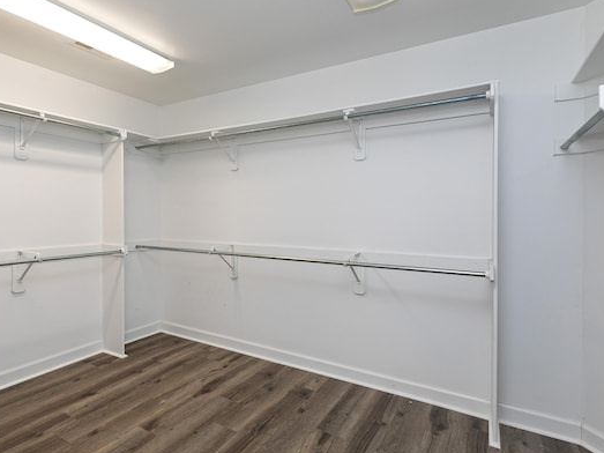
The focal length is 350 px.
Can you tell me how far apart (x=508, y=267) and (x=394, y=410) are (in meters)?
1.19

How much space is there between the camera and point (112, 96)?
322 centimetres

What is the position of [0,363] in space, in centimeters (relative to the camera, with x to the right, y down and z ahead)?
(-226, 103, 247)

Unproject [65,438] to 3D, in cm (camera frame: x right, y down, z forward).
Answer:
(-137, 123, 193)

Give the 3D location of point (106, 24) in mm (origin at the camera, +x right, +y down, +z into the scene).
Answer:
(-1217, -1254, 2069)

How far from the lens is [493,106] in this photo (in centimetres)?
206

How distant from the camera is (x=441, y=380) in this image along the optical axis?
2.43 meters

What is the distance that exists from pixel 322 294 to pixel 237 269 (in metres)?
0.90

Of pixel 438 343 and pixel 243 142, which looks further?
pixel 243 142

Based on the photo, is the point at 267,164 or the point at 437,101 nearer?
the point at 437,101

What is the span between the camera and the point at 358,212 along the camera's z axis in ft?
8.83

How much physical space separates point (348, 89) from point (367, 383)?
2266 millimetres

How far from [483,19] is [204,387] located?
3.10 m

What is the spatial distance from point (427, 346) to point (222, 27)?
100 inches

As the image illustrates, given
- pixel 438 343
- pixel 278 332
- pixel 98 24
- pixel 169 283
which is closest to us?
pixel 98 24

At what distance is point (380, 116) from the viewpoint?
8.47ft

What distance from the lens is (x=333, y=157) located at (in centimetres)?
277

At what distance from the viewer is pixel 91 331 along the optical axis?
3.11 metres

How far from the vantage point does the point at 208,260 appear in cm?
344

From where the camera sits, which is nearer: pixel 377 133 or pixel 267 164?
pixel 377 133

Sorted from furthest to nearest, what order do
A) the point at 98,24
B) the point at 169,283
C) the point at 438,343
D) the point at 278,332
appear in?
the point at 169,283 > the point at 278,332 > the point at 438,343 > the point at 98,24

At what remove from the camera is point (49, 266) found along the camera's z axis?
110 inches

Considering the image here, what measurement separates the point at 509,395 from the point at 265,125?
2.55 m
